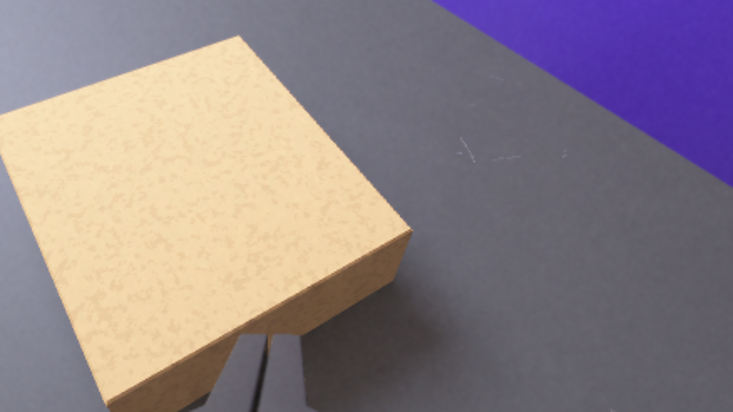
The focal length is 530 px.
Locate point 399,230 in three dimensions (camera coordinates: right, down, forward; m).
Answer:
(0.010, 0.008, 0.184)

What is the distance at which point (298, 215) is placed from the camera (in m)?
0.181

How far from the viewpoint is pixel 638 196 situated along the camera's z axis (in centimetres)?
26.4

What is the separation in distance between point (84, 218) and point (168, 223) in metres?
0.028

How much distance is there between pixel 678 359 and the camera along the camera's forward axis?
216mm

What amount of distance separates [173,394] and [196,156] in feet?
0.271

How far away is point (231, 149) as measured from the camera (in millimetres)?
194

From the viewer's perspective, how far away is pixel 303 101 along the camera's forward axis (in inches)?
10.63

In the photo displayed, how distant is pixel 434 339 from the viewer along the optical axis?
204 mm

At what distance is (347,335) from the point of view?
0.199 metres

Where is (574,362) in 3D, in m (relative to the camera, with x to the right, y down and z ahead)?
(0.077, 0.059, 0.208)

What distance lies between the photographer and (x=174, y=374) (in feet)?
0.490
